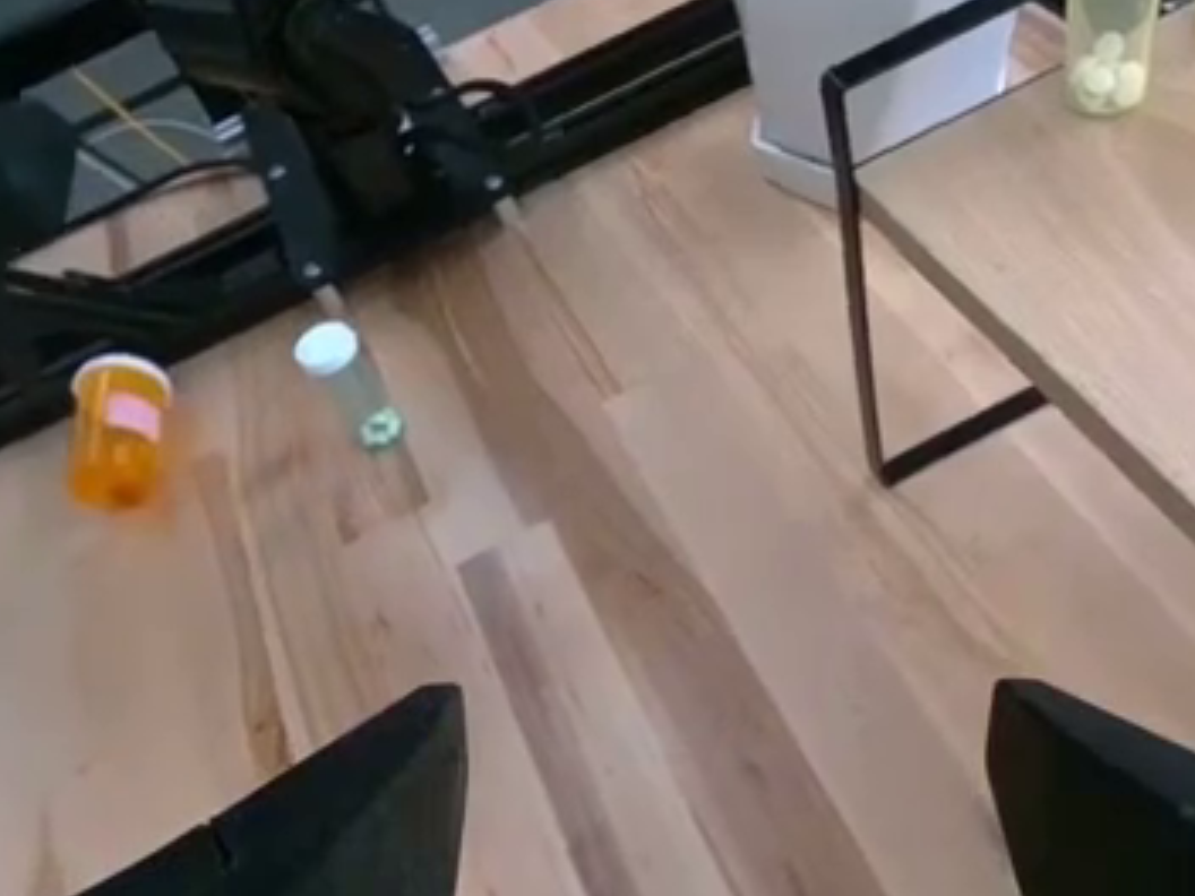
> Passing an item from the spot of the white cap at (327, 347) to the spot of the orange medicine bottle at (123, 385), which image direction does it move: left or right?
left
> From the camera's view, does putting your hand on the left side of the white cap at (327, 347) and pushing move the white cap at (327, 347) toward the orange medicine bottle at (123, 385)?
no
